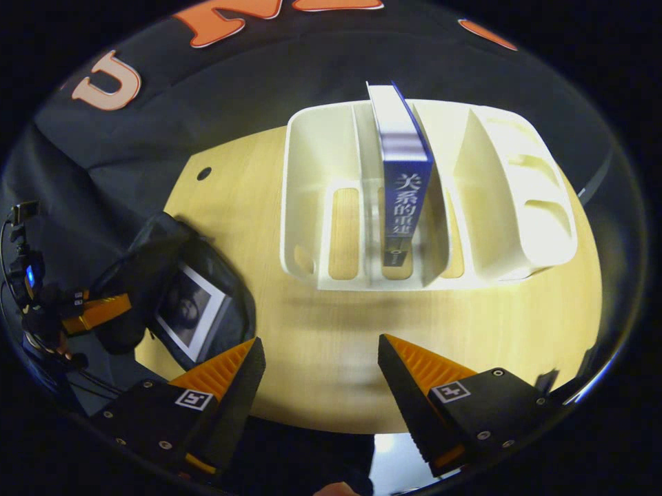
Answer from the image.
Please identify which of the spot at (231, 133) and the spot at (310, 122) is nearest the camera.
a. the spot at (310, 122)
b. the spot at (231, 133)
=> a
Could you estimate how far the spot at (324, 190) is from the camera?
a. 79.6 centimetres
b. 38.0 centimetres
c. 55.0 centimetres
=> b
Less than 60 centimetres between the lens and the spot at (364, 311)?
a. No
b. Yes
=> b
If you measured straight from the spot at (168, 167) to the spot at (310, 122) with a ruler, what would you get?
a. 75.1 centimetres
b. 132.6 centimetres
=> a
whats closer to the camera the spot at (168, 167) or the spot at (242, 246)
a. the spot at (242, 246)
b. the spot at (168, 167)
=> a
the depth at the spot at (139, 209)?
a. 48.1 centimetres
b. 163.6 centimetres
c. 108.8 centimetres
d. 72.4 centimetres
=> d
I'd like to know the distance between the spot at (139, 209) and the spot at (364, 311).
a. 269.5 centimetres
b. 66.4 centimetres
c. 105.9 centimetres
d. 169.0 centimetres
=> c
